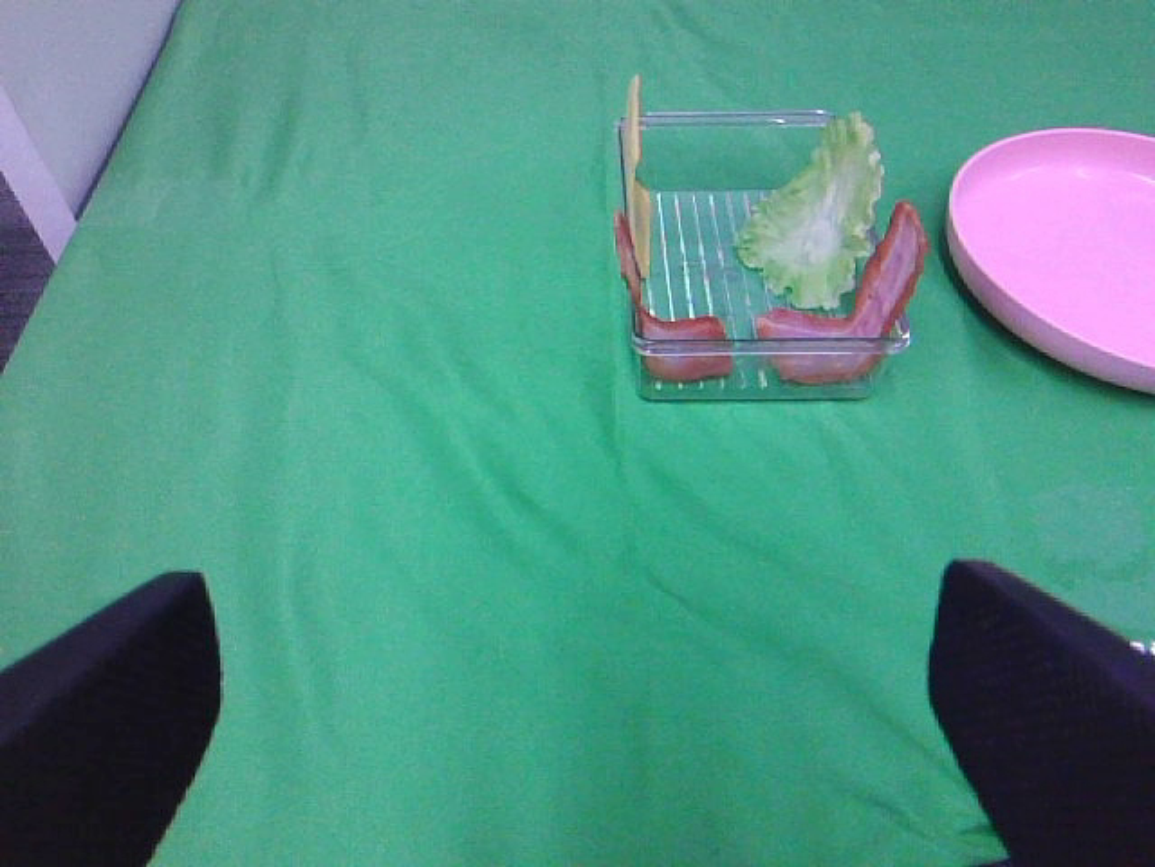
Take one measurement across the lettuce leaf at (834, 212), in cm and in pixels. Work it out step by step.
Actual size ≈ 8.9 cm
Endpoints: (767, 286), (881, 163)
Apparent size = √((881 − 767)² + (286 − 163)²) = 168 px
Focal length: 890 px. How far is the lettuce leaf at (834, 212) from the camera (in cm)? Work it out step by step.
Depth = focal length × actual size / apparent size = 890 × 8.9 / 168 = 47.1 cm
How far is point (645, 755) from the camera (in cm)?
34.9
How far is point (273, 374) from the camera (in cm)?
47.1
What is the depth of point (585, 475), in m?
0.431
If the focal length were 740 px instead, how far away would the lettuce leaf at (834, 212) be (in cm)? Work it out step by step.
Depth = focal length × actual size / apparent size = 740 × 8.9 / 168 = 39.2 cm
